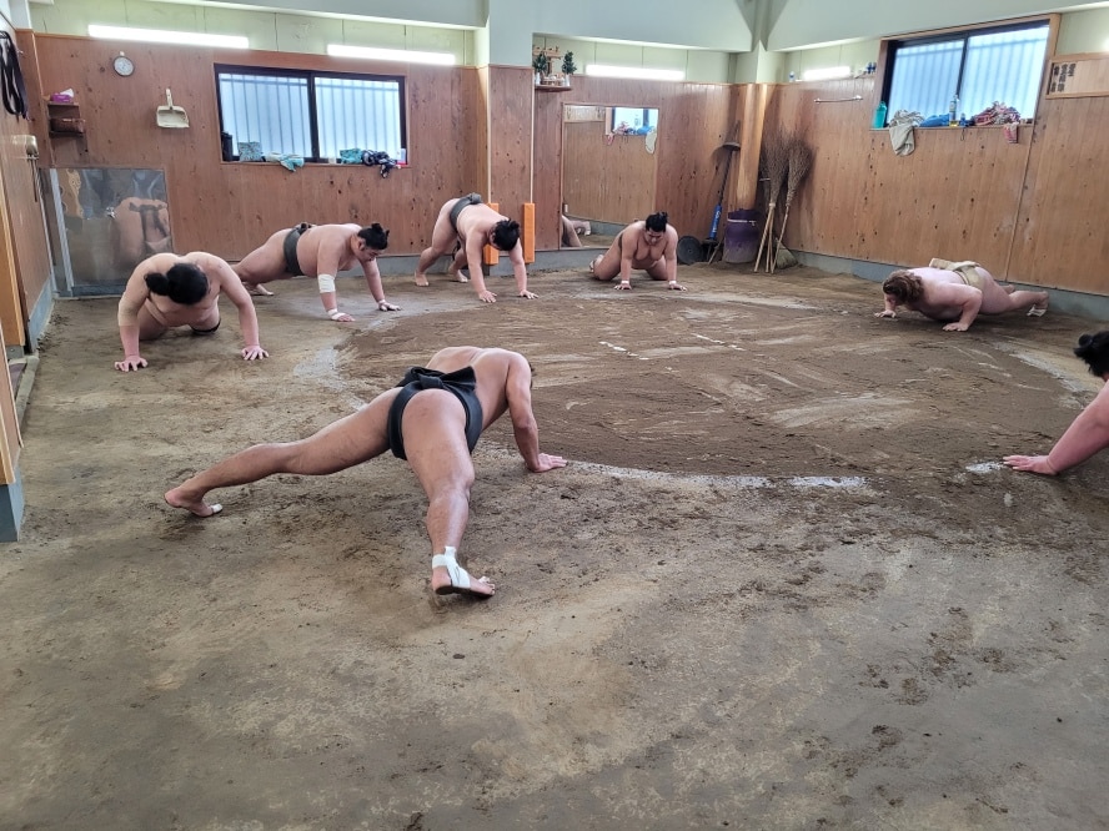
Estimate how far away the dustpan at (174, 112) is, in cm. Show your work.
Edge pixels: (168, 88), (168, 128)
Real span ≈ 31.4 cm
Span in the image = 128 - 88 = 40 px
Focal length ≈ 790 px
Depth = focal length * real span / span in the image = 790 * 31.4 / 40 = 620.1 cm
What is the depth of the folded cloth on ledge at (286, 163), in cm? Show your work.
Edge pixels: (266, 154), (301, 167)
Real span ≈ 32.4 cm
Span in the image = sqrt((301 - 266)^2 + (167 - 154)^2) = 37 px
Depth = focal length * real span / span in the image = 790 * 32.4 / 37 = 691.8 cm
